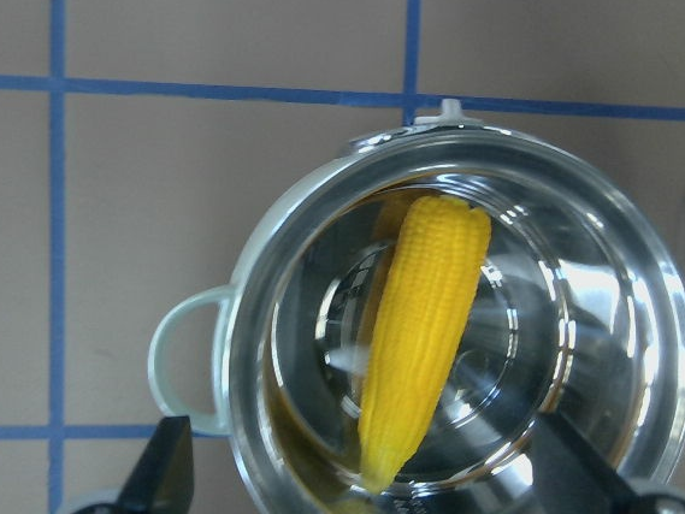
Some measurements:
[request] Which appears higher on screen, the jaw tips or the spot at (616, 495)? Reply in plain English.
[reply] In the image, the jaw tips appear higher than the spot at (616, 495).
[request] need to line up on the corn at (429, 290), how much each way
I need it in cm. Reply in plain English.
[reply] 5.1 cm to the right and 0.7 cm up, then it's aligned.
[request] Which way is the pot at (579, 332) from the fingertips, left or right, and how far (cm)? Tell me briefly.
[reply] Estimate: 15.1 cm to the right.
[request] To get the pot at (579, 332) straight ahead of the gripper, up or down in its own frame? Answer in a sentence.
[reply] In the end effector's frame, the vertical direction toward the pot at (579, 332) is down.
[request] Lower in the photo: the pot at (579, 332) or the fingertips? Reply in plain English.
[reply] The fingertips are lower in the photo.
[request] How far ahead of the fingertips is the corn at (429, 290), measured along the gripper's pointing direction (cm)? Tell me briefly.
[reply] About 14.9 cm.
